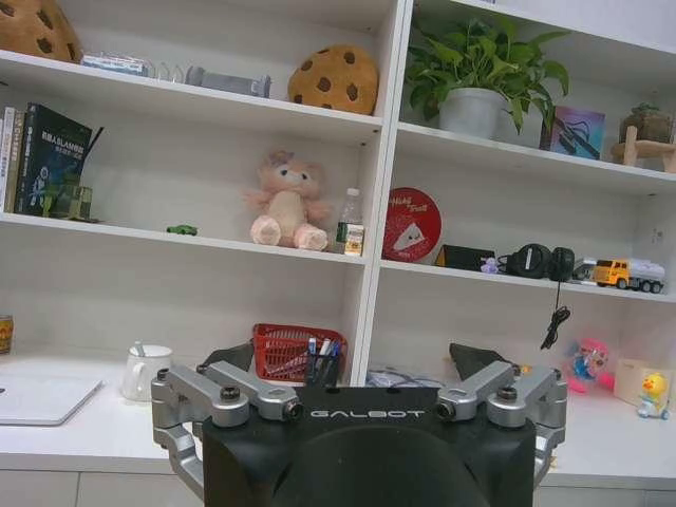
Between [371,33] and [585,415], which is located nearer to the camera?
[585,415]

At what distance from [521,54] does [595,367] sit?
968 mm

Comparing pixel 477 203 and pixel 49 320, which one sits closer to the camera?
pixel 49 320

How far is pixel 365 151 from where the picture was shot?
46.28 inches

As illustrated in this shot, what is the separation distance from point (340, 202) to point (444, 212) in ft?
1.096

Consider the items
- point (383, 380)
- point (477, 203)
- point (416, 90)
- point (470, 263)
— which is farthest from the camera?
point (477, 203)

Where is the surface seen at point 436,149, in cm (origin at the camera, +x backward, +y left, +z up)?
(-115.6, -29.0, 30.2)

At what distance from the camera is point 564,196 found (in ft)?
4.503

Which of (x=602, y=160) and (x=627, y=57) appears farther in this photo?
(x=602, y=160)

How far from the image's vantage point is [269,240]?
1.017m

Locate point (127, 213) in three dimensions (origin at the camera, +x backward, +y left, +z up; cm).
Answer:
(-115.4, 57.8, 12.2)

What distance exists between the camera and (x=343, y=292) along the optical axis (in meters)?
1.248

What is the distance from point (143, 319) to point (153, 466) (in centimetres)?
60.9

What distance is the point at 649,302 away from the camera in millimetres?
1336

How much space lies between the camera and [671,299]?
1172mm

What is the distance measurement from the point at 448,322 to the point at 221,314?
0.706m

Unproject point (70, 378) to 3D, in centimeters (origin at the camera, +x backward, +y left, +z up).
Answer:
(-88.6, 56.9, -26.4)

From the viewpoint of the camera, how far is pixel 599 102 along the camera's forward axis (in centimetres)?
135.5

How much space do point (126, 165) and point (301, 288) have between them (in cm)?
60.6

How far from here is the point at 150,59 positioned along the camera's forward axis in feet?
3.757

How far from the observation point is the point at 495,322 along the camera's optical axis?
1.348 m

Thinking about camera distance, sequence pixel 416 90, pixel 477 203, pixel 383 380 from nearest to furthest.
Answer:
pixel 383 380 < pixel 416 90 < pixel 477 203

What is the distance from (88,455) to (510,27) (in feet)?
4.188
